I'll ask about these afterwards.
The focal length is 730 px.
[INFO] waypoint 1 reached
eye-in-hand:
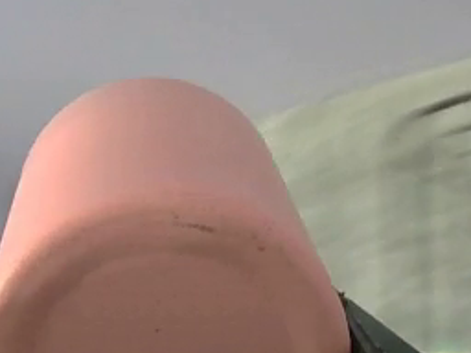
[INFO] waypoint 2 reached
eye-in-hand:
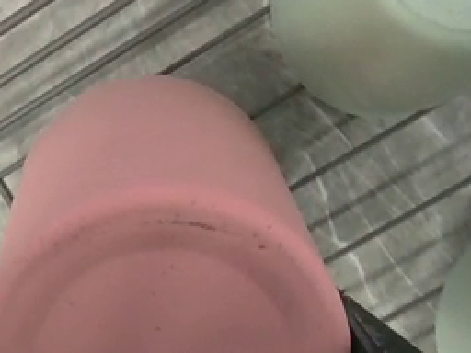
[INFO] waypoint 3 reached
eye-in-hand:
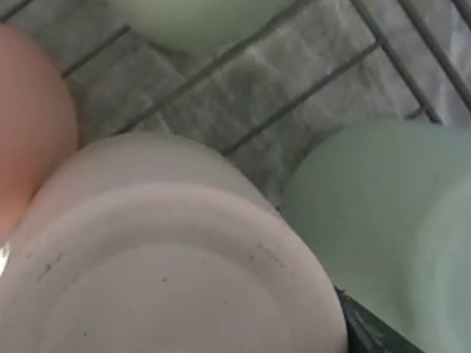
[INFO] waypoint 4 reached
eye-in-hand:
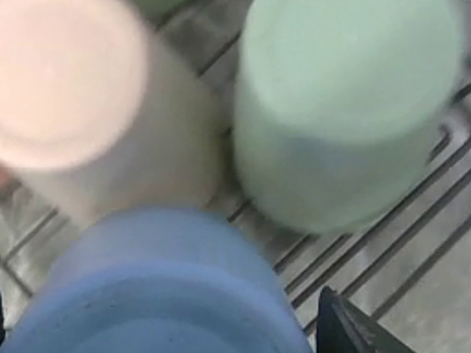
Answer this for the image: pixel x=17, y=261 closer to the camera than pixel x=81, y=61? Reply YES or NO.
NO
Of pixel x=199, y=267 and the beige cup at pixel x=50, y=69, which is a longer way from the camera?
The beige cup at pixel x=50, y=69
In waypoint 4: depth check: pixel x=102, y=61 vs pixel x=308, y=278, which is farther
Pixel x=308, y=278
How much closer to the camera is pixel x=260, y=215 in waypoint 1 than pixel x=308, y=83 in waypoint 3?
196 mm
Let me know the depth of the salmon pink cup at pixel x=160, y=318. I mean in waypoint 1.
105 mm
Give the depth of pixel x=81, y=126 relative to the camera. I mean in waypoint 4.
208 mm
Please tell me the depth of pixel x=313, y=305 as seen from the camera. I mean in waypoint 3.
117 mm
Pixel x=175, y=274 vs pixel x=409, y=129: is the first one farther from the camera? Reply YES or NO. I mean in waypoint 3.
NO
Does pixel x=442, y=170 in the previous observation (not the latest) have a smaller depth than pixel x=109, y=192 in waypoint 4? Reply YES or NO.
YES
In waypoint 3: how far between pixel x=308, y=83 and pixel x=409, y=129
71 mm
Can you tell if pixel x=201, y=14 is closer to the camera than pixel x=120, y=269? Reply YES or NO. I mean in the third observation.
NO
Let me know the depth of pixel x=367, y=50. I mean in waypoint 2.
179 mm
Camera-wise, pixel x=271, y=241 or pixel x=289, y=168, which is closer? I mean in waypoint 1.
Pixel x=271, y=241
